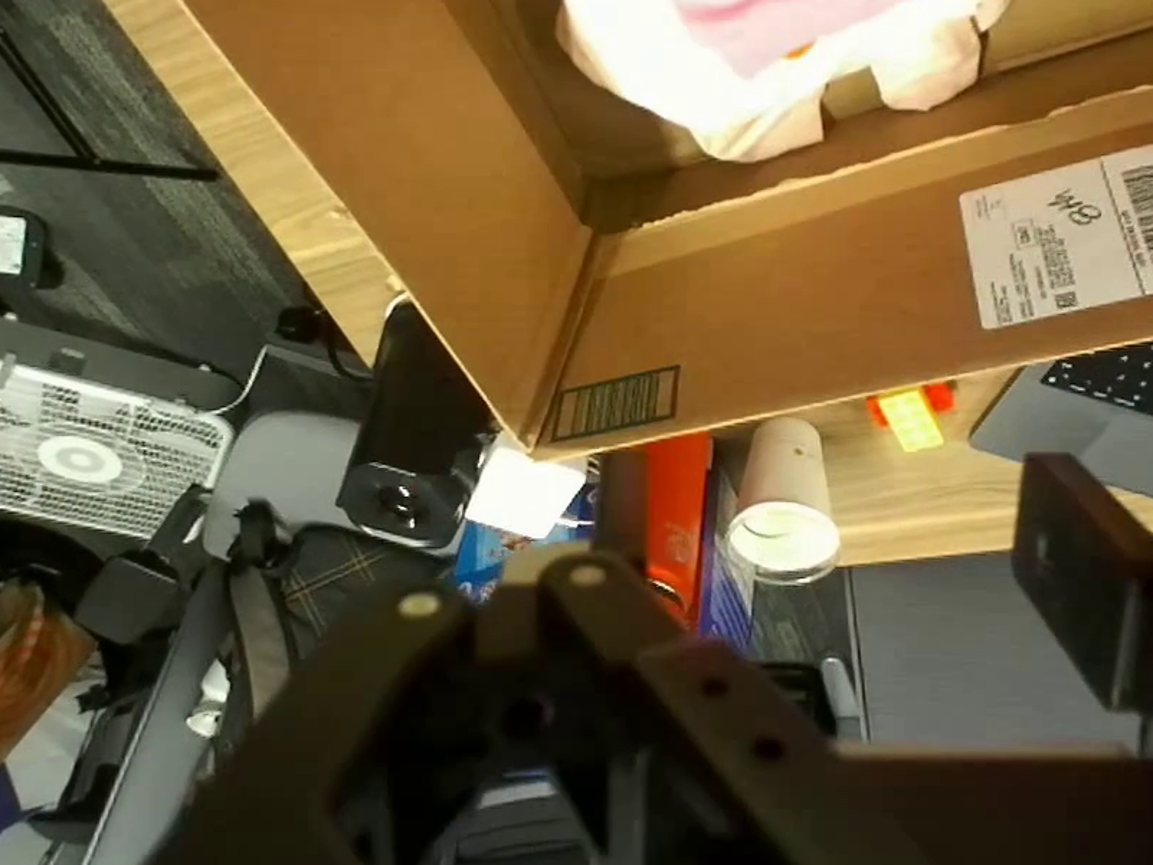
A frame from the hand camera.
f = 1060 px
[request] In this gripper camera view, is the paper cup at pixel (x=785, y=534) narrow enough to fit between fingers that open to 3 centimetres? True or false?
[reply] false
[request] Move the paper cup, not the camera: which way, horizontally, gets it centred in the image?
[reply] left
